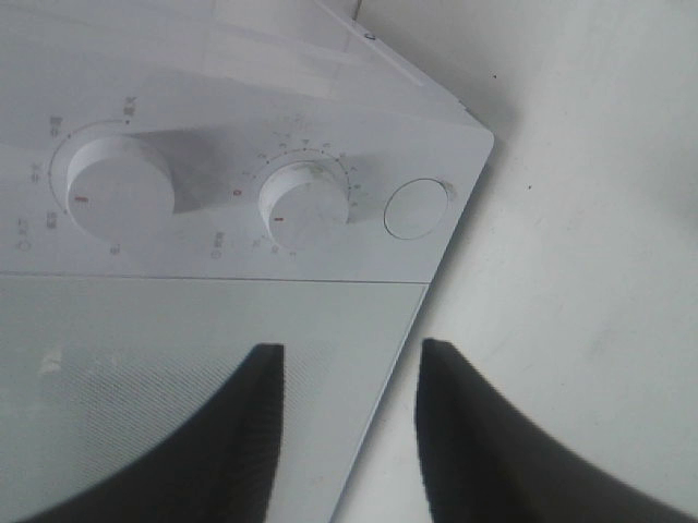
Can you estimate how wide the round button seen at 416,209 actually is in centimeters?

about 3.5cm

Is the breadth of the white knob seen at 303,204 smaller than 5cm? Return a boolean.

true

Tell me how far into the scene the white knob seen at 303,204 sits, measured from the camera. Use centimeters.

about 22.8cm

